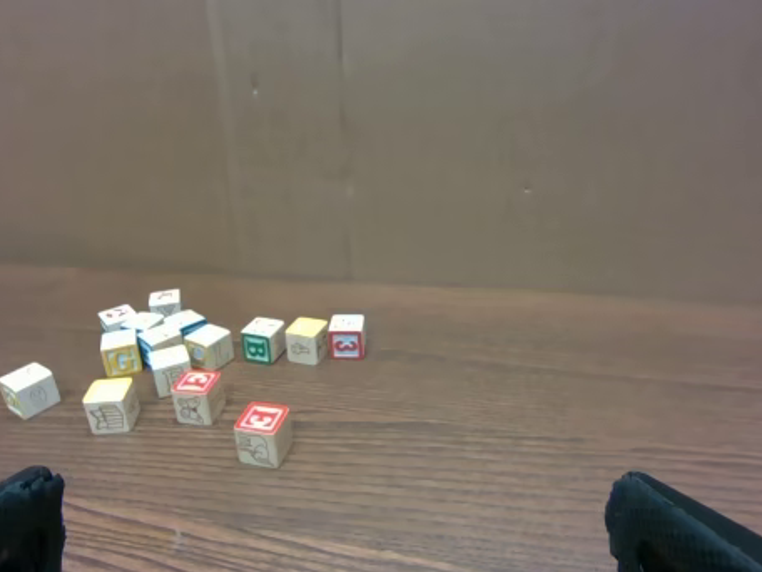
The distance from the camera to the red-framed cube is 361 millimeters.
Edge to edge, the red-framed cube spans 38 millimeters.
